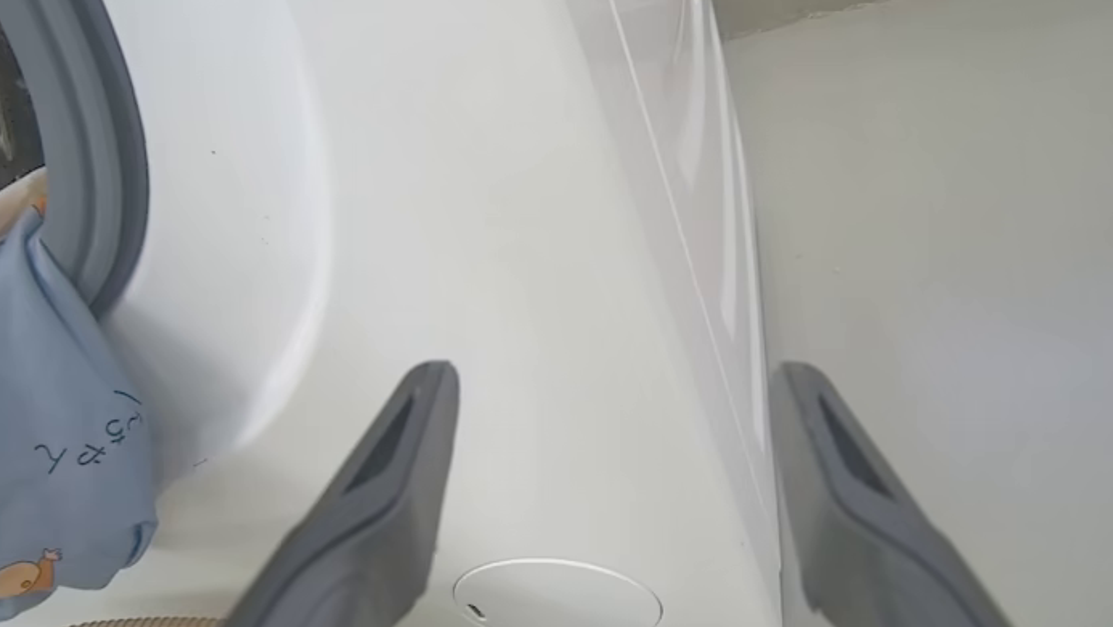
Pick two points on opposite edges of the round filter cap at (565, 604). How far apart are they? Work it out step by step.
True size ≈ 10.3 cm
Edge pixels: (455, 604), (660, 604)
Apparent size = 660 - 455 = 205 px
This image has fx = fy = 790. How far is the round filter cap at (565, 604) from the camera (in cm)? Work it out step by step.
Distance from the camera = focal length · true size / apparent size = 790 · 10.3 / 205 = 39.7 cm
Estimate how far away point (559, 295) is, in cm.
24.2
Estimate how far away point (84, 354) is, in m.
0.29
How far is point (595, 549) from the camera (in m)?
0.34
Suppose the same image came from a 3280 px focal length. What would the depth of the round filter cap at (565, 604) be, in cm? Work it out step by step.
Distance from the camera = focal length · true size / apparent size = 3280 · 10.3 / 205 = 164.8 cm
